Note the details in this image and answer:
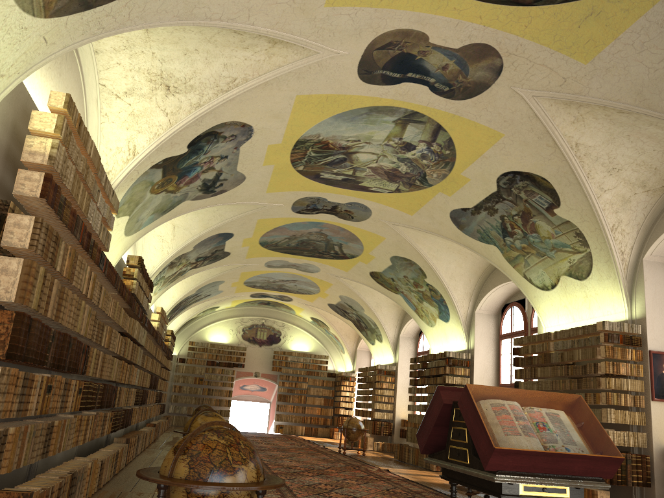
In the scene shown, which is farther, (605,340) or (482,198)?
(482,198)

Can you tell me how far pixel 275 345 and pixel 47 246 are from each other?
2982 centimetres

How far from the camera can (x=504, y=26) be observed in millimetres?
8741

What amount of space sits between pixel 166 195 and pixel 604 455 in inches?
406

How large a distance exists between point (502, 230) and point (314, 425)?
23.7m

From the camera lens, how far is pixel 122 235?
493 inches

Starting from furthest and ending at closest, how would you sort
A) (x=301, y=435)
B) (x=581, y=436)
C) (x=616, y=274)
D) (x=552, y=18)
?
1. (x=301, y=435)
2. (x=616, y=274)
3. (x=552, y=18)
4. (x=581, y=436)

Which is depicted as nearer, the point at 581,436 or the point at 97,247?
the point at 581,436

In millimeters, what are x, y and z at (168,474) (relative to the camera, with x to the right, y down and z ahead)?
(-1313, 1727, 4630)

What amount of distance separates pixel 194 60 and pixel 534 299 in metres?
10.7

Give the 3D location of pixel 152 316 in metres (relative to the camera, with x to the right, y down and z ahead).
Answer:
(-6.61, 2.08, 21.21)

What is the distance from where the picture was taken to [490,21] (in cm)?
870

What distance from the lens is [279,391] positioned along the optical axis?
1381 inches

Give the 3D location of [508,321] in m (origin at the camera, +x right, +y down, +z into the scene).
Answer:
(5.87, 2.02, 19.11)

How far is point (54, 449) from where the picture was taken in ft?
25.9

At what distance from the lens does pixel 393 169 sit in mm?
14159

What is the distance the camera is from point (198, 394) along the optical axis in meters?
33.2

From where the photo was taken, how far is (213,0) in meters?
7.34

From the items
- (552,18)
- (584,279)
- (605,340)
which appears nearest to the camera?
(552,18)

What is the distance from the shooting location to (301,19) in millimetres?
8419

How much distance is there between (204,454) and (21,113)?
4.75 meters

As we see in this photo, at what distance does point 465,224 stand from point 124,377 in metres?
9.54

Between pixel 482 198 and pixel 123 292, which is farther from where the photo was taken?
pixel 482 198
